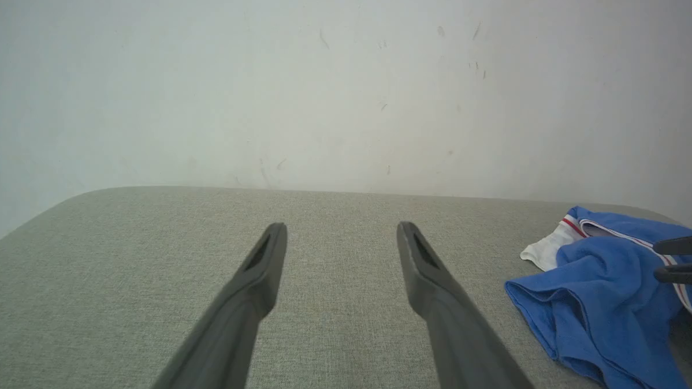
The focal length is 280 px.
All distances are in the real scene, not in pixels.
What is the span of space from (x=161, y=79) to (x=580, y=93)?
0.792m

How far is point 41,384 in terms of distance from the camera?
0.181 metres

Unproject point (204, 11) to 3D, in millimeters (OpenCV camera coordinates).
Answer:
(-231, -300, 459)

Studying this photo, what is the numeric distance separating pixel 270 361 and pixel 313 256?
0.112m

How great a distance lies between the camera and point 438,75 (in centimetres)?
51.9

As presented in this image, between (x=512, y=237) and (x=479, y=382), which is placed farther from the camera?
(x=512, y=237)

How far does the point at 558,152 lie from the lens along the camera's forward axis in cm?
59.7

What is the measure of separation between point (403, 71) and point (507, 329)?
0.438 meters

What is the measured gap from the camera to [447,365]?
2.51 inches

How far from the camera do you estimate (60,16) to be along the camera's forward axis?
1.467ft

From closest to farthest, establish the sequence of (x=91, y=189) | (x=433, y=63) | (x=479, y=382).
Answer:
(x=479, y=382), (x=433, y=63), (x=91, y=189)

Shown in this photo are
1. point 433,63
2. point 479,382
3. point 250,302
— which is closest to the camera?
point 479,382

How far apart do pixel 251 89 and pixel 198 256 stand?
0.341 metres

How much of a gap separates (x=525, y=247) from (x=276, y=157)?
0.455 metres

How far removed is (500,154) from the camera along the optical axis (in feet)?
1.959

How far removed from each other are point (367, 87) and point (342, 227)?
0.296 meters

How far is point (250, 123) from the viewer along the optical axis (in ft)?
1.805

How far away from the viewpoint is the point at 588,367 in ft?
0.661

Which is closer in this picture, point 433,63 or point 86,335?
point 86,335

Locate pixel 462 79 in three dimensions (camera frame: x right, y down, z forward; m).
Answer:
(0.217, -0.214, 0.523)

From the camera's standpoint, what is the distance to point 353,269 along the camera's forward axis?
0.284m

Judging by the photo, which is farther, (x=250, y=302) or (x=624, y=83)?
(x=624, y=83)

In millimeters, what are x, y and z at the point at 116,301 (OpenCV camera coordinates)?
(-193, 90, 240)
